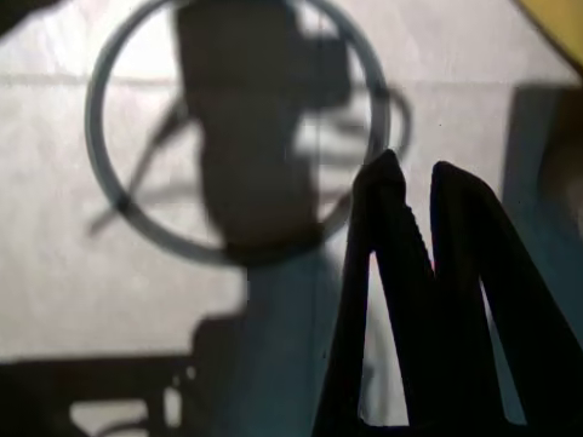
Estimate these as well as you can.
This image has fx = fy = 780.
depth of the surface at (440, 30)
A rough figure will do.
655 millimetres
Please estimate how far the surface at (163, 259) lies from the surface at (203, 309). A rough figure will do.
61 millimetres
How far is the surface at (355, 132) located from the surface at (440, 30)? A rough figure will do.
113 millimetres
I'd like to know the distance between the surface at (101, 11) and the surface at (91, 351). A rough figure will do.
309 millimetres
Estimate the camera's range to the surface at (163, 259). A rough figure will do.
722 millimetres
